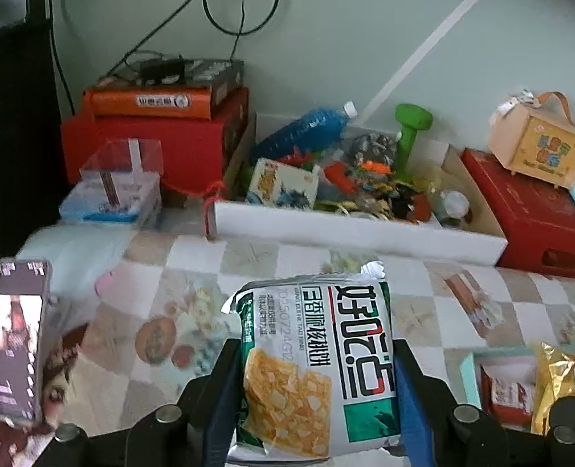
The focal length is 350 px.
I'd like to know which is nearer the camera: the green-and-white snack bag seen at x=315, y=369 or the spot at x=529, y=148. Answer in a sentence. The green-and-white snack bag seen at x=315, y=369 is closer to the camera.
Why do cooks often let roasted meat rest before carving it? Resting helps the meat hold on to its juices when it is cut.
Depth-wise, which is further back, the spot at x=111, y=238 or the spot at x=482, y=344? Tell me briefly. The spot at x=111, y=238, by depth.
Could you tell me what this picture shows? A dark gripper holds a shiny packet over a light-coloured surface, with red boxes, a tray of assorted small items and other clutter towards the back.
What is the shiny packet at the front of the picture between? It is between the dark fingers of the gripper.
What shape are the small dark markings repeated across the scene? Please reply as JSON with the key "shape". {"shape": "diamond"}
